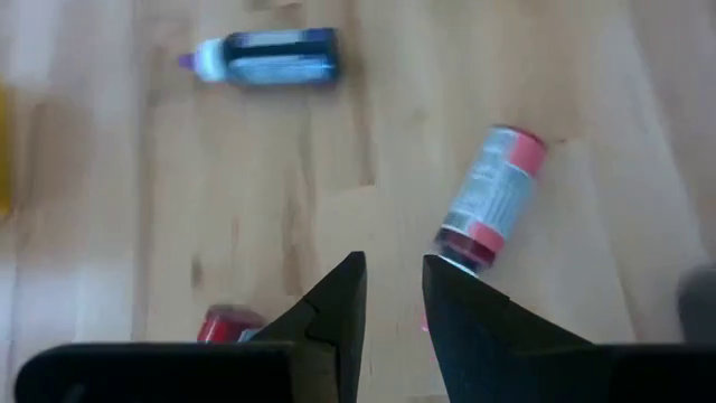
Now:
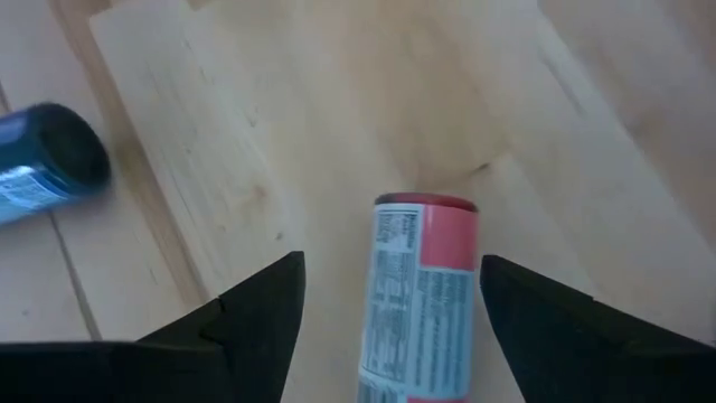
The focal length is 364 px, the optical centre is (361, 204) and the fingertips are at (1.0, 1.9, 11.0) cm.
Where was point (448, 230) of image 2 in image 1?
[524, 149]
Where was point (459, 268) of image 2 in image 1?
[525, 171]
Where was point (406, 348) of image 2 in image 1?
[484, 200]
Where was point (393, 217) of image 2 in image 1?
[496, 135]
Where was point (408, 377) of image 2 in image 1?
[481, 213]
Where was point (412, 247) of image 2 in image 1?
[503, 151]
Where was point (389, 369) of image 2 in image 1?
[469, 206]
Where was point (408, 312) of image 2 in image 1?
[491, 183]
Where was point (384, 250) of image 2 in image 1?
[486, 149]
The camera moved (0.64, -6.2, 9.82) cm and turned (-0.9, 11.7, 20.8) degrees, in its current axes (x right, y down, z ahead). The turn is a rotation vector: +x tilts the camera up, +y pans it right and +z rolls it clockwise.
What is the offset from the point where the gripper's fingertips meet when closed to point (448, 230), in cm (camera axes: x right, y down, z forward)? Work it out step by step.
Same point in image 1: (524, 149)
Lens distortion: small
Corrected for the turn = (524, 149) rotated by (0.9, -11.7, -20.8) degrees = (414, 108)
Disparity in y = 108 - 230 = -122 px
Pixels from centre = 108 - 204 = -96 px
Depth = (focal length · move down - pixels from centre · move ahead) / disparity = (364 · (-6.2) - (-96) · 9.82) / (-122) = (-2256.8 - (-942.72)) / (-122) = -1314.08 / (-122) = 10.8 cm
Right of the camera = (x - centre x) · depth / focal length = (448 - 361) · 10.8 / 364 = 2.6 cm
Down from the camera = (y - centre y) · depth / focal length = (230 - 204) · 10.8 / 364 = 0.8 cm
From the fingertips = (right, down, depth) - fingertips = (2.6, 0.8, 10.8) - (1.0, 1.9, 11.0) = (1.6, -1.1, -0.2) cm
If I closed now, would that point be between the fingertips? maybe
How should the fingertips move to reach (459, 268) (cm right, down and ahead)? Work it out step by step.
Same point in image 1: (525, 171)
Lens distortion: small
Corrected for the turn = (525, 171) rotated by (0.9, -11.7, -20.8) degrees = (422, 128)
Disparity in y = 128 - 268 = -140 px
Pixels from centre = 128 - 204 = -76 px
Depth = (focal length · move down - pixels from centre · move ahead) / disparity = (364 · (-6.2) - (-76) · 9.82) / (-140) = (-2256.8 - (-746.32)) / (-140) = -1510.48 / (-140) = 10.8 cm
Right of the camera = (x - centre x) · depth / focal length = (459 - 361) · 10.8 / 364 = 2.9 cm
Down from the camera = (y - centre y) · depth / focal length = (268 - 204) · 10.8 / 364 = 1.9 cm
From the fingertips = (right, down, depth) - fingertips = (2.9, 1.9, 10.8) - (1.0, 1.9, 11.0) = (1.9, 0.0, -0.2) cm
If I closed now, would that point be between the fingertips? yes
